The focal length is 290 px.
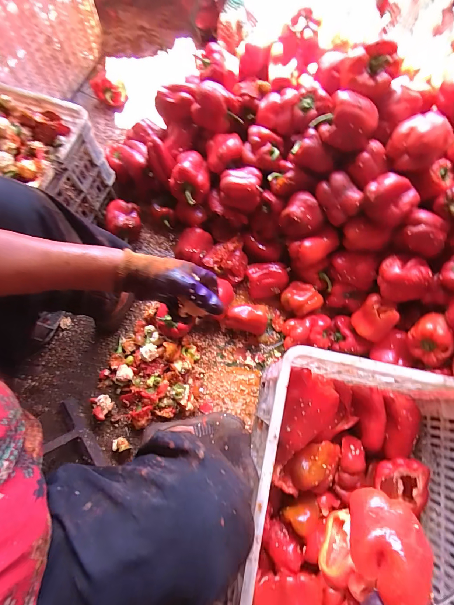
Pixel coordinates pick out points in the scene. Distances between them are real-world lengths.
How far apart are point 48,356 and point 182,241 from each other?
0.47 m

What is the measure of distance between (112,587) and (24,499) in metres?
0.11

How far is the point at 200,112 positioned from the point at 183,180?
17.1cm

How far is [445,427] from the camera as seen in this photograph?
0.56m

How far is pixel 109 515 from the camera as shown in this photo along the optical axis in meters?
0.30

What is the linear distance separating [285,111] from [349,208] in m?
0.26

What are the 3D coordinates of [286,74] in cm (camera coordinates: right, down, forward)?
(14.4, -55.7, 71.4)

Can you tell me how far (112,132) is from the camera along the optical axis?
935 mm

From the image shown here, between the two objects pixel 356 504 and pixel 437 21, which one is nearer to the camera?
pixel 356 504

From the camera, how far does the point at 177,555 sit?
0.27 m

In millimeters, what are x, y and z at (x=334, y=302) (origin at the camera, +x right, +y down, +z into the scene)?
(279, 0, 763)

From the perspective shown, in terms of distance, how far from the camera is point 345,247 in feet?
2.31

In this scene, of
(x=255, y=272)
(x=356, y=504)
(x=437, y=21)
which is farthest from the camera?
(x=437, y=21)

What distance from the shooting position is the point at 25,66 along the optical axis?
2.623ft

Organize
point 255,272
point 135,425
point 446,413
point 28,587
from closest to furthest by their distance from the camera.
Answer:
point 28,587 < point 446,413 < point 135,425 < point 255,272

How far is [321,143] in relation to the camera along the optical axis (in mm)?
628

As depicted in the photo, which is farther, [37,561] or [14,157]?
[14,157]

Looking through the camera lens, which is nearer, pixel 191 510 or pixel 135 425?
pixel 191 510

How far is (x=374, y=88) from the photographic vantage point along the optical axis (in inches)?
23.45

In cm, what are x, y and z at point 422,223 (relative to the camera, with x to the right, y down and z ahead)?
(40.7, -16.5, 61.0)

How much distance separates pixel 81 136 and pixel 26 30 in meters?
0.43

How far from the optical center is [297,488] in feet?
1.91

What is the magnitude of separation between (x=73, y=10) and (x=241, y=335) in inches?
42.28
